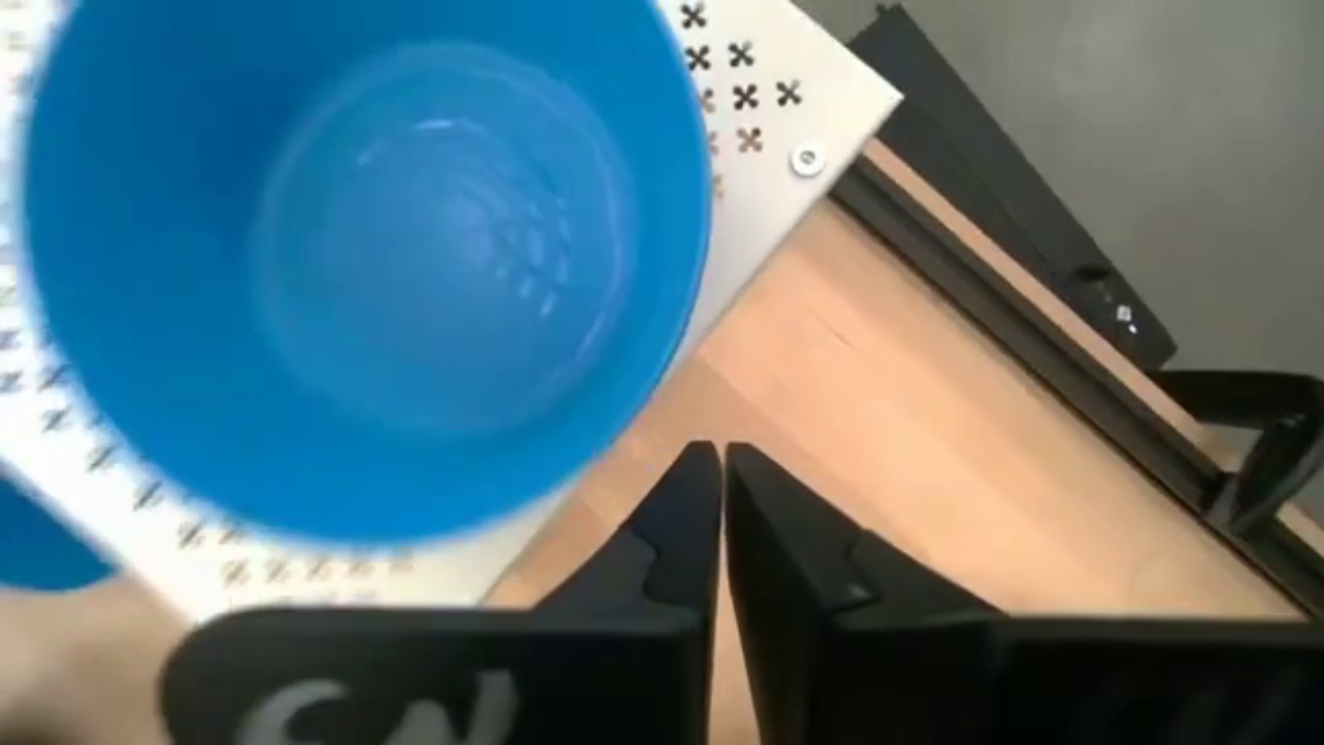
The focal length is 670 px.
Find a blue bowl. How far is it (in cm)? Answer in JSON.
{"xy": [365, 197], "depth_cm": 14.1}
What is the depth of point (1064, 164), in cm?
105.1
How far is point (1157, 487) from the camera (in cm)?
32.4
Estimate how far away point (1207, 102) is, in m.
1.04
